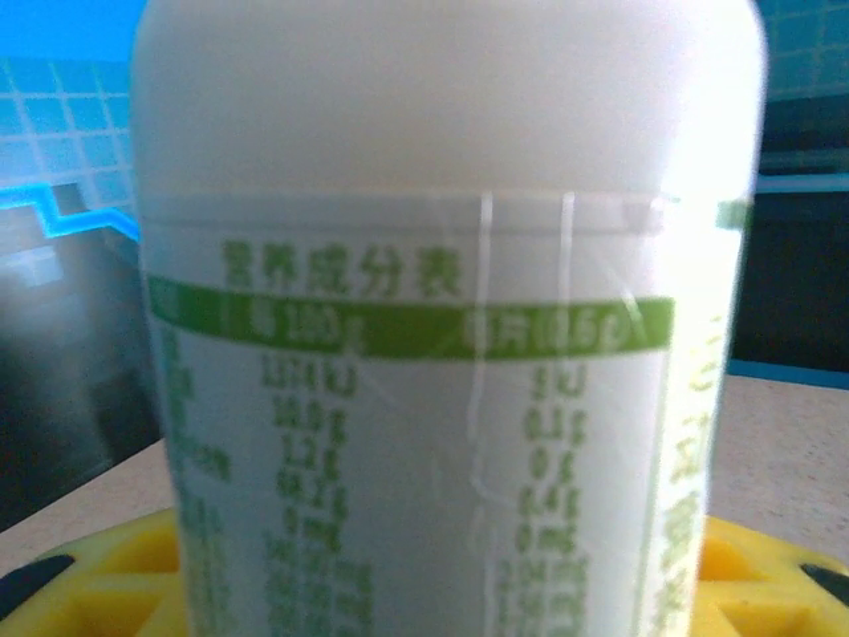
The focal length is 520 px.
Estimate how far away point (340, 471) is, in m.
0.043
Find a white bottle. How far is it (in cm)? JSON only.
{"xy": [441, 224], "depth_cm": 4.0}
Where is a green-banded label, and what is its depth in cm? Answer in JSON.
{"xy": [369, 331], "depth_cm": 4.1}
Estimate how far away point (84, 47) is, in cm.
49.1
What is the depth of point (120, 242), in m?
0.540
